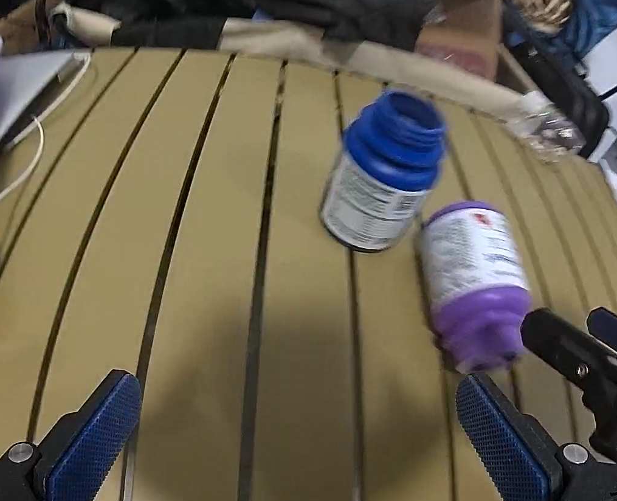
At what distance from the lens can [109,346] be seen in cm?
17.9

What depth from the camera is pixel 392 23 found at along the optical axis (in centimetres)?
37.6

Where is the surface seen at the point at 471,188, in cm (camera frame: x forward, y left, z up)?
(32.3, -15.1, 5.9)

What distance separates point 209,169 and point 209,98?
0.315ft

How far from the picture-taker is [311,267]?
23.5cm

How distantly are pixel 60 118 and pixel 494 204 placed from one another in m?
0.40

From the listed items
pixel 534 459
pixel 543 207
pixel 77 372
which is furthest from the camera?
pixel 543 207

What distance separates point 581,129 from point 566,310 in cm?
32.7

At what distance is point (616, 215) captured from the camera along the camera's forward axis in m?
0.40

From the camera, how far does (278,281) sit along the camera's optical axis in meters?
0.22

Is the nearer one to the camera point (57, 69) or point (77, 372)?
point (77, 372)

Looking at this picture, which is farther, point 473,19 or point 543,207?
point 473,19

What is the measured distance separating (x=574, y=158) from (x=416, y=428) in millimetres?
487

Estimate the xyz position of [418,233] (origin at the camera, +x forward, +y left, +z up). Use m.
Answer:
(0.273, -0.082, 0.013)

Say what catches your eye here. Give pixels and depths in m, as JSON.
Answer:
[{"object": "upright blue bottle", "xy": [382, 170], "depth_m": 0.198}]

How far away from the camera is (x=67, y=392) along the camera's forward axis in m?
0.16

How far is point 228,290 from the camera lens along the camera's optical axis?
0.701 ft

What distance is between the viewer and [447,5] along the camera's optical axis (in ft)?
1.51
